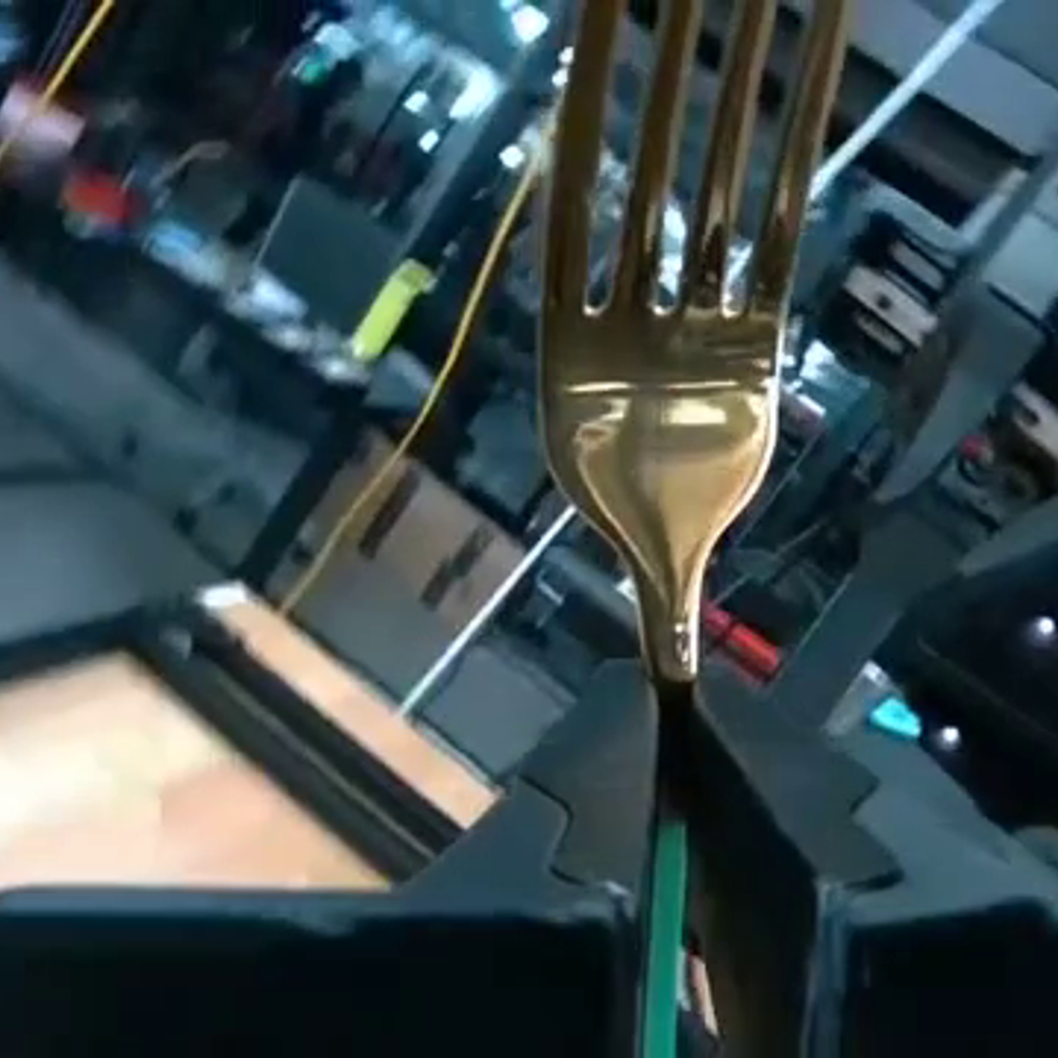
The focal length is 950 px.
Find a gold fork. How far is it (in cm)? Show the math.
Location: (653, 368)
Endpoints: (545, 306), (780, 348)
Span in the image = √((780 - 545)² + (348 - 306)²) = 239 px
Physical span ≈ 2.7 cm
Depth = focal length × physical span / span in the image = 950 × 2.7 / 239 = 10.7 cm
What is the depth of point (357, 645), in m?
2.836
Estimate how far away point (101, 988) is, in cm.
3.6
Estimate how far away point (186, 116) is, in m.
3.546
